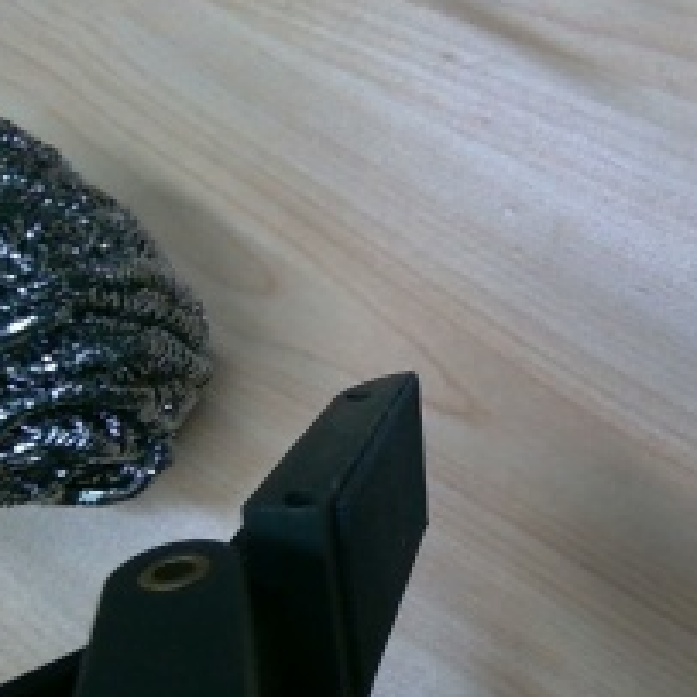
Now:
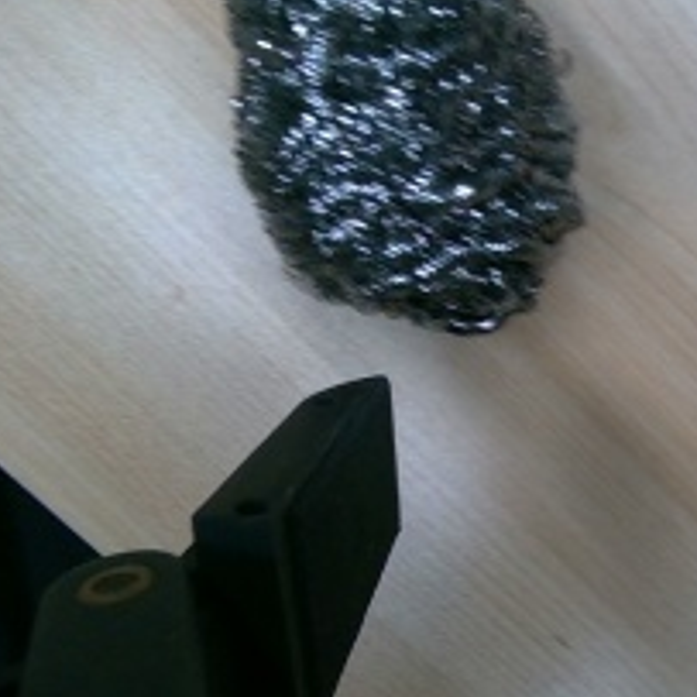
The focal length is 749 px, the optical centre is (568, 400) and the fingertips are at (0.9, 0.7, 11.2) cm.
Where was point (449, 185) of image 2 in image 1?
out of view
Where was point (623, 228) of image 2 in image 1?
[294, 376]
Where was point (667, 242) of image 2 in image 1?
[341, 378]
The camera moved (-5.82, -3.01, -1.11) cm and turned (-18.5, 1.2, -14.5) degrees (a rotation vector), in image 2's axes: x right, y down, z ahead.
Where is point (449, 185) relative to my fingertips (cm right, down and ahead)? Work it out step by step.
In image 1: out of view, so can't triangulate
Depth by eye: about 9.9 cm
Right of the camera = (x - centre x) * depth / focal length = (449 - 568) * 9.9 / 749 = -1.6 cm
Down from the camera = (y - centre y) * depth / focal length = (185 - 400) * 9.9 / 749 = -2.8 cm
Offset = (right, down, depth) - fingertips = (-1.6, -2.8, 9.9) - (0.9, 0.7, 11.2) = (-2.5, -3.5, -1.3) cm
Between the fingers? no
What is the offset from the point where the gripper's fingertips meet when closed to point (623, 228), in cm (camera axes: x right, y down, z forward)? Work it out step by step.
In image 1: (294, 376)
Lens distortion: small
Corrected for the turn = (294, 376) rotated by (18.5, -1.2, 14.5) degrees = (301, 45)
Disparity in x = 301 - 623 = -322 px
Pixels from centre = 301 - 568 = -267 px
Depth = (focal length * move right - pixels from centre * move ahead) / disparity = (749 * (-5.82) - (-267) * (-1.11)) / (-322) = (-4359.18 - 296.37) / (-322) = -4655.55 / (-322) = 14.5 cm
Right of the camera = (x - centre x) * depth / focal length = (623 - 568) * 14.5 / 749 = 1.1 cm
Down from the camera = (y - centre y) * depth / focal length = (228 - 400) * 14.5 / 749 = -3.3 cm
Offset = (right, down, depth) - fingertips = (1.1, -3.3, 14.5) - (0.9, 0.7, 11.2) = (0.2, -4.0, 3.3) cm
Between the fingers? no
